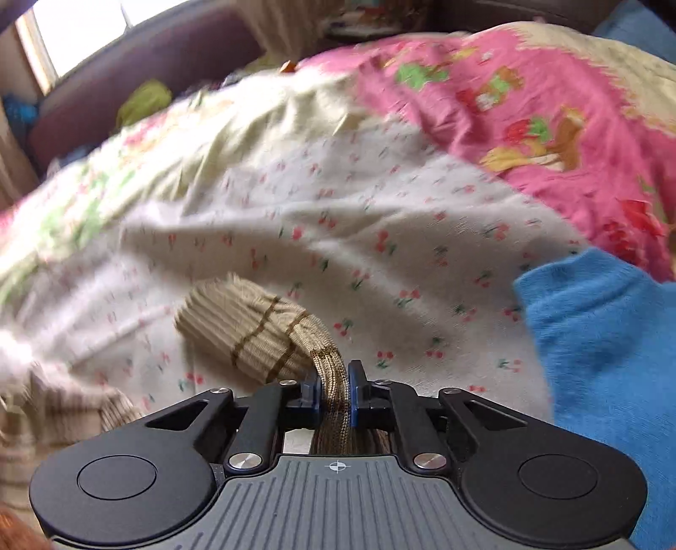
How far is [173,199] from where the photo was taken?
32.8 centimetres

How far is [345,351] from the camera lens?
197 millimetres

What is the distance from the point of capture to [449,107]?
0.333 m

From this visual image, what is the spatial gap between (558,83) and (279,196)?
0.348m

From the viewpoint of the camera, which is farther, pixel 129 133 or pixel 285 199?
pixel 129 133

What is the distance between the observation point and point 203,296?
199mm

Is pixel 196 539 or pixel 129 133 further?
pixel 129 133

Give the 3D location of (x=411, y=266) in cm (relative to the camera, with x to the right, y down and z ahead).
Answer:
(4.8, -1.7, 20.4)

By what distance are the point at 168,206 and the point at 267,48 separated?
150.0cm

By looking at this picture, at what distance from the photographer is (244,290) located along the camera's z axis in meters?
0.186

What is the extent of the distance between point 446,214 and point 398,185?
0.090 meters

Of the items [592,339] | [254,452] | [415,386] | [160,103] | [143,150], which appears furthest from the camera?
[160,103]

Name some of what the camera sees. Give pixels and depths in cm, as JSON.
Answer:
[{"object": "cuff", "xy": [237, 322], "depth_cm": 17.3}, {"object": "pink cartoon-print quilt", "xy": [528, 110], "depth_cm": 27.8}, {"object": "bright blue fleecy garment", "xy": [604, 351], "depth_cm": 11.9}]

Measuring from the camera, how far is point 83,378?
0.205 meters

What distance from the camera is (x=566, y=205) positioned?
0.633ft

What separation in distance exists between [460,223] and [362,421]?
158 mm

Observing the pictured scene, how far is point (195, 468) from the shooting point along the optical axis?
0.050 meters

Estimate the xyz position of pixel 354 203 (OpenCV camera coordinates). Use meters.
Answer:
(0.011, -0.065, 0.226)
